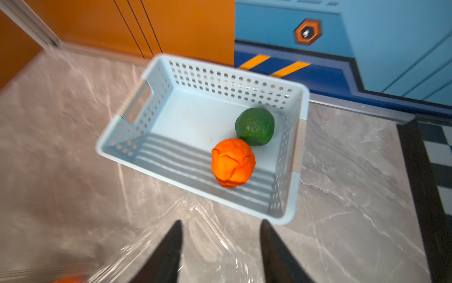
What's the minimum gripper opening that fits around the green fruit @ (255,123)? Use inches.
About 2.7 inches, judging by the image.
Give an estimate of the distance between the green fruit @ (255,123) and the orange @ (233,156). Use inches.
Close to 2.8 inches.
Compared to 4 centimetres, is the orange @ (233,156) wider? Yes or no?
Yes.
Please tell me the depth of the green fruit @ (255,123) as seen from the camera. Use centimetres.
It's 26.9 centimetres away.
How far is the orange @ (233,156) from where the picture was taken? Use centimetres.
It's about 23.5 centimetres away.
